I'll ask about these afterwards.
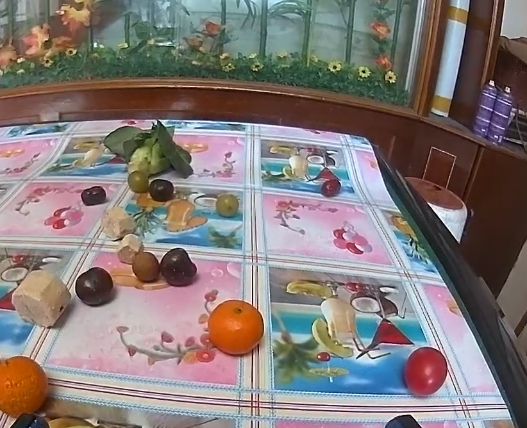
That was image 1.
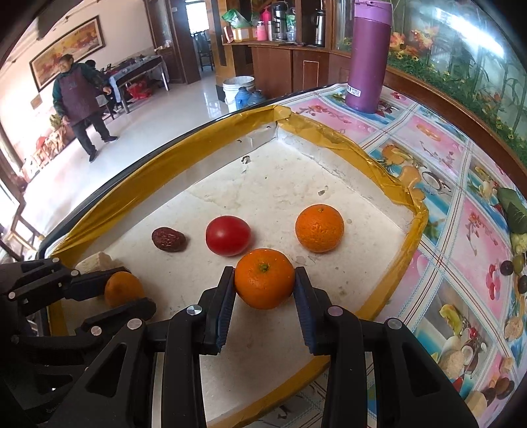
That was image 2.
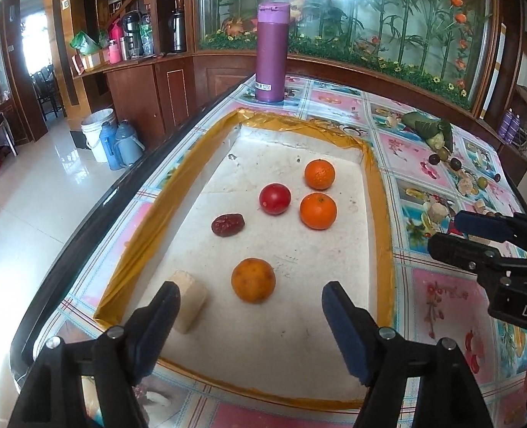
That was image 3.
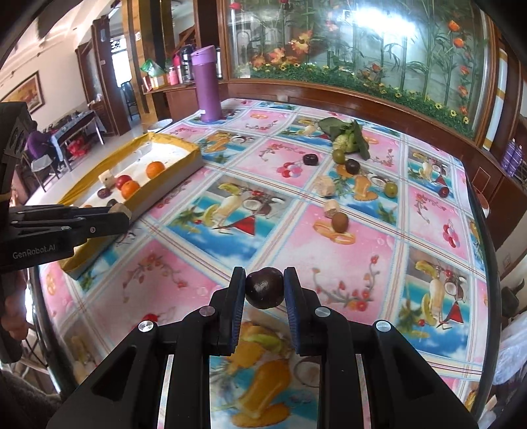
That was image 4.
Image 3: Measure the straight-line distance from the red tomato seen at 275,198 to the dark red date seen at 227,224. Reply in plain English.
Measured in 3D, the distance from the red tomato seen at 275,198 to the dark red date seen at 227,224 is 51 mm.
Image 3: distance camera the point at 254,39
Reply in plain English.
The photo places the point at 254,39 at a depth of 1058 mm.
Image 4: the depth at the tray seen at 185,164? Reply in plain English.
The distance between the camera and the tray seen at 185,164 comes out to 295 mm.
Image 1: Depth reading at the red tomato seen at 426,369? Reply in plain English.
Seen from the camera, the red tomato seen at 426,369 lies at a depth of 219 mm.
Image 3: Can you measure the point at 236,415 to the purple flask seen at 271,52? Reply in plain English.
The 3D distance between the point at 236,415 and the purple flask seen at 271,52 comes to 520 mm.
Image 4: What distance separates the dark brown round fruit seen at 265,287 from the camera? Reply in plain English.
The photo places the dark brown round fruit seen at 265,287 at a depth of 118 mm.
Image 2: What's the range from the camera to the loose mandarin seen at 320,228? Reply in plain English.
From where the picture was taken, the loose mandarin seen at 320,228 is about 131 mm away.
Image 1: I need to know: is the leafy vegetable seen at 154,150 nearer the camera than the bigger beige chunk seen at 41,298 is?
No
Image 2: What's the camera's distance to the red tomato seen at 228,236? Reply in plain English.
From where the picture was taken, the red tomato seen at 228,236 is about 136 mm away.
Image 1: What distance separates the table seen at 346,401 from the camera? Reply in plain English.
The camera sees the table seen at 346,401 at a depth of 216 mm.
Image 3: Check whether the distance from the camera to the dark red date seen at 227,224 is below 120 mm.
No
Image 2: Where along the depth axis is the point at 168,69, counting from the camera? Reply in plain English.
From where the picture was taken, the point at 168,69 is about 2704 mm away.
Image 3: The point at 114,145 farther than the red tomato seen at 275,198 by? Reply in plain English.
From the viewpoint, the point at 114,145 is farther than the red tomato seen at 275,198 by approximately 1086 mm.
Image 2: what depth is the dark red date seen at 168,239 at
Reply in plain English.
The dark red date seen at 168,239 lies at roughly 149 mm from the camera.
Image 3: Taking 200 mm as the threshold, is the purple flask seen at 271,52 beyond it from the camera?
Yes
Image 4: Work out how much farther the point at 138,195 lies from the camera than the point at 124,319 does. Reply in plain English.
Depth-wise, the point at 138,195 exceeds the point at 124,319 by 82 mm.
